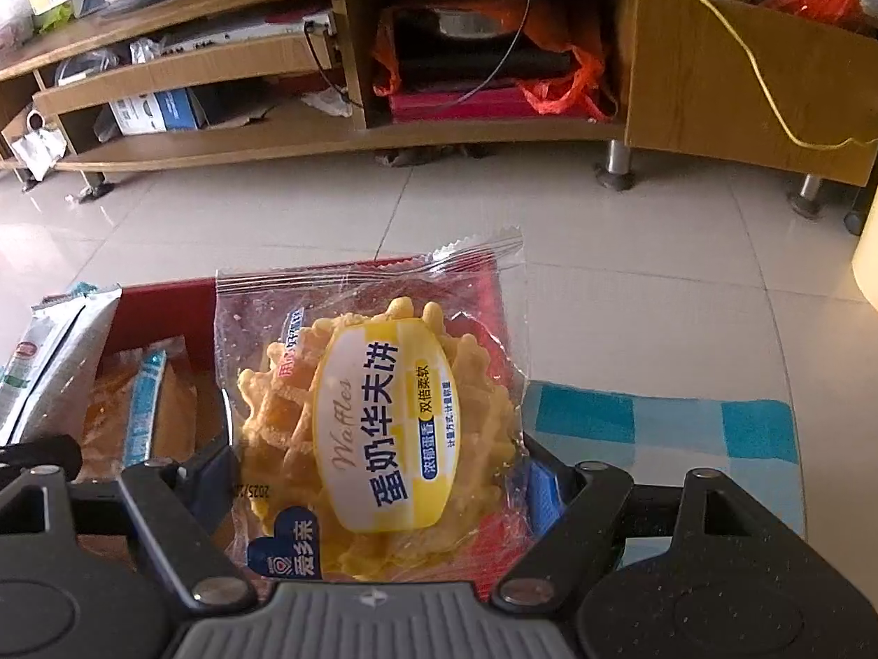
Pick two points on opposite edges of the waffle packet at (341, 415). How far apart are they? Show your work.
Physical size ≈ 7.2 cm
Edges: (231, 419), (519, 411)
Apparent size = √((519 - 231)² + (419 - 411)²) = 288 px
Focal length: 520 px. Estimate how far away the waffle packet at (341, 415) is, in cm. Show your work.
Distance = focal length × physical size / apparent size = 520 × 7.2 / 288 = 13.0 cm
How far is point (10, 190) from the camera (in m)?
1.305
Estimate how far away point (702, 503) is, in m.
0.071
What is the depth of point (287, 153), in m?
0.822
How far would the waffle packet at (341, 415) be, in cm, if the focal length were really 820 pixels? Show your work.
Distance = focal length × physical size / apparent size = 820 × 7.2 / 288 = 20.5 cm
